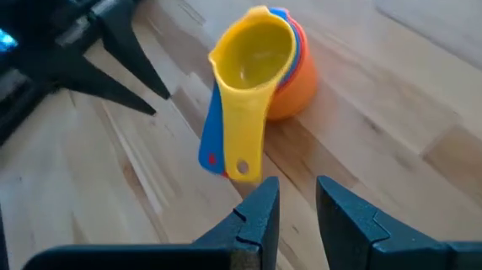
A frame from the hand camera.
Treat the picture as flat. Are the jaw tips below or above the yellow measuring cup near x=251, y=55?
The jaw tips appear below the yellow measuring cup near x=251, y=55 in the picture.
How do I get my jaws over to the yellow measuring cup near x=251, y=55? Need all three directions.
The yellow measuring cup near x=251, y=55 is 32 mm to the left, 41 mm up and 164 mm forward.
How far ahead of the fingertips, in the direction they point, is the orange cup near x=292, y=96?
133 mm more.
